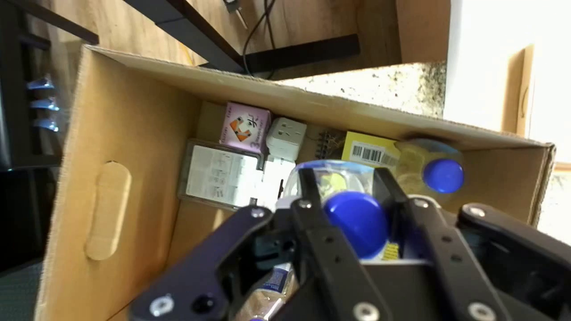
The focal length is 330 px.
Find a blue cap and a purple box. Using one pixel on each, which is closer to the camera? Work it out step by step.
Blue cap: pixel (353, 210), depth ~ 14.0 cm
Purple box: pixel (248, 119), depth ~ 45.6 cm
Compare the depths: 14.0 < 45.6
Closer: blue cap
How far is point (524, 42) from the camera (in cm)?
46.2
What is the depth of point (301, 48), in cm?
124.8
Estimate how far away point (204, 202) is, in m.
0.510
